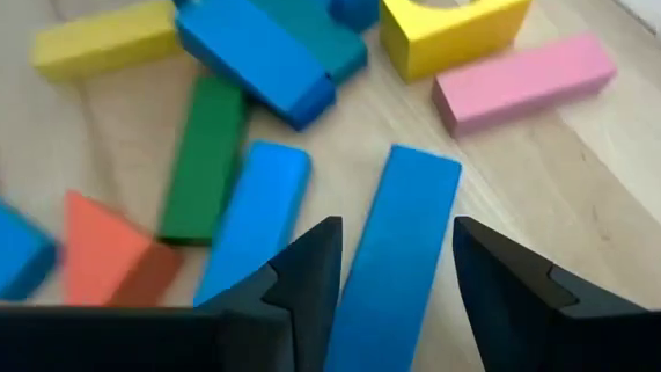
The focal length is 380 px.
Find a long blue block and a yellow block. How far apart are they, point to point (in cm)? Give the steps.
Long blue block: at (233, 36), depth ≈ 15.9 cm
Yellow block: at (433, 37), depth ≈ 15.8 cm
Gap across the image ≈ 8.4 cm
Depth gap = 15.9 - 15.8 = 0.1 cm
Straight-line distance = √(gap across the image² + depth gap²) = √(8.4² + 0.1²) = 8.4 cm
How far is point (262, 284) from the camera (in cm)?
6.6
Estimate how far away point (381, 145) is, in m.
0.169
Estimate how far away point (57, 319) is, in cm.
3.6
